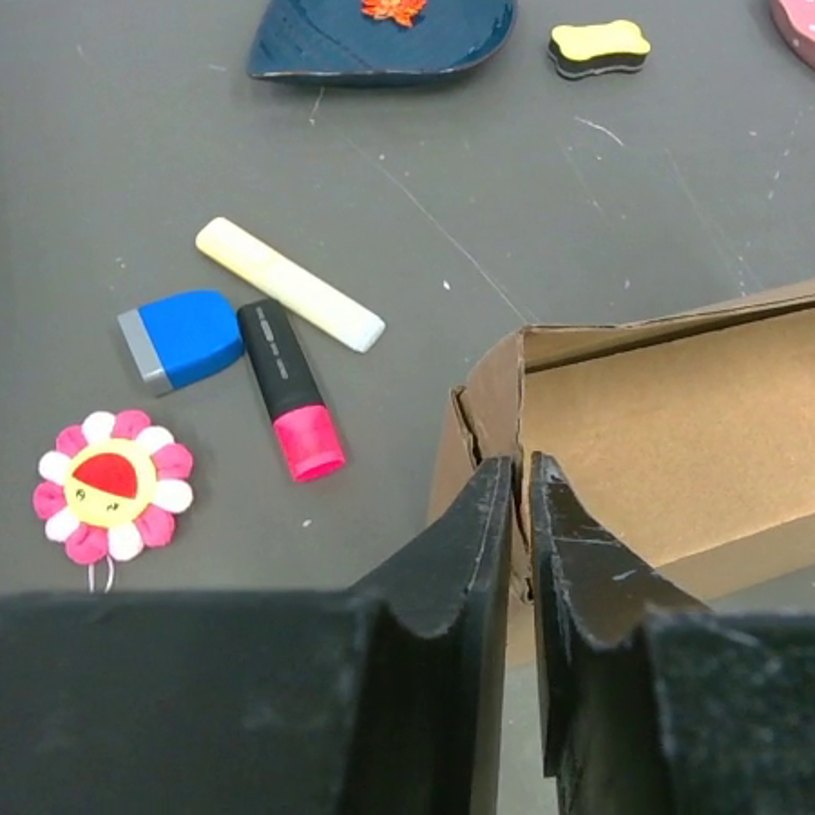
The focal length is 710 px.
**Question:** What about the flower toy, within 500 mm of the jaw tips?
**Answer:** Yep

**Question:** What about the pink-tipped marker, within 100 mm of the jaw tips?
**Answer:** Nope

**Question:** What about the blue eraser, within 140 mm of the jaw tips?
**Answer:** Nope

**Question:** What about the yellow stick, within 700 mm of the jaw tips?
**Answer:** Yep

